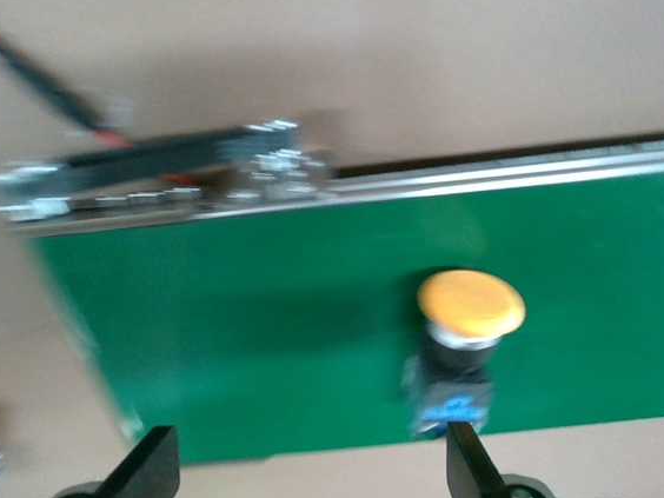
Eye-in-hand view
> is the yellow-capped button @ 469,306 further away than 300 mm from cam
no
> What's the range from the camera to the spot at 510,132? Answer in millimetres.
The camera is 241 mm from the spot at 510,132.
> From the camera, how far is the dark green belt @ 258,329? Answer in millimetres.
Maybe 215 mm.
> How far into the scene is the spot at 443,263, counting from the camera? Answer in millimetres.
The camera is 197 mm from the spot at 443,263.
> How much distance separates the camera from the spot at 259,145? Answer in millimetres.
204 mm, roughly.
> The spot at 602,207 — depth? Answer in millimetres.
The spot at 602,207 sits about 186 mm away.
